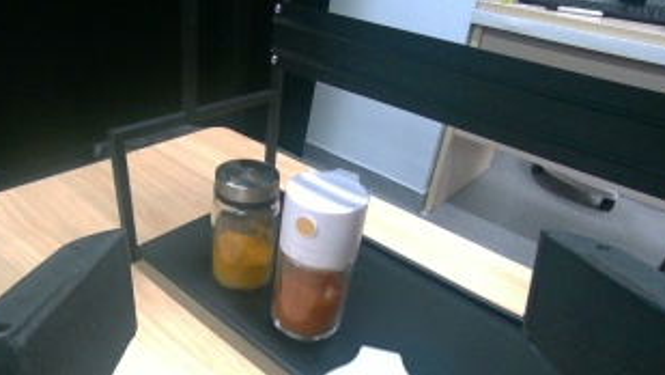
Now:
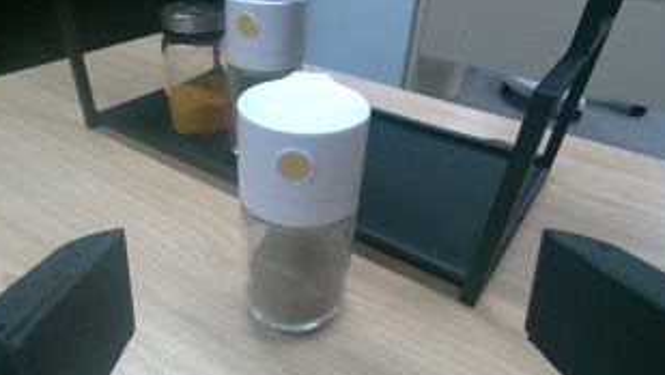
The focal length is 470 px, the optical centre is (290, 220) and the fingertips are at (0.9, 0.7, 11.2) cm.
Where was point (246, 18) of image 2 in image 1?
[306, 221]
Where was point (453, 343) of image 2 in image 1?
out of view
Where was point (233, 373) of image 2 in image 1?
out of view
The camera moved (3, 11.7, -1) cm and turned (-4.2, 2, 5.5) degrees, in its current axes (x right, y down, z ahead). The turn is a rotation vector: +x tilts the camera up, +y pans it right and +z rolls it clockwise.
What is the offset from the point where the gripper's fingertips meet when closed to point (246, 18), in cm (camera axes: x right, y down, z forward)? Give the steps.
Same point in image 1: (306, 221)
Lens distortion: small
Without the rotation = (306, 221) rotated by (4.2, -2, -5.5) degrees = (288, 186)
Parallax in y = 186 − 18 = 168 px
Pixels from centre = 186 − 220 = -34 px
Depth = (focal length × move down − pixels from centre × move ahead) / parallax = (470 × 11.7 − (-34) × (-1)) / 168 = (5499 − 34) / 168 = 5465 / 168 = 32.5 cm
Right of the camera = (x − centre x) × depth / focal length = (246 − 290) × 32.5 / 470 = -3.0 cm
Down from the camera = (y − centre y) × depth / focal length = (18 − 220) × 32.5 / 470 = -14.0 cm
Offset = (right, down, depth) − fingertips = (-3.0, -14.0, 32.5) − (0.9, 0.7, 11.2) = (-3.9, -14.7, 21.3) cm
Would closing now pinch that exact spot? no
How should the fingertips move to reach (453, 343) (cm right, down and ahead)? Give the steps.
Same point in image 1: out of view, so can't triangulate
Depth by eye ≈ 27.1 cm
Right of the camera = (x − centre x) × depth / focal length = (453 − 290) × 27.1 / 470 = 9.4 cm
Down from the camera = (y − centre y) × depth / focal length = (343 − 220) × 27.1 / 470 = 7.1 cm
Offset = (right, down, depth) − fingertips = (9.4, 7.1, 27.1) − (0.9, 0.7, 11.2) = (8.5, 6.4, 15.9) cm
Would closing now pinch that exact spot? no
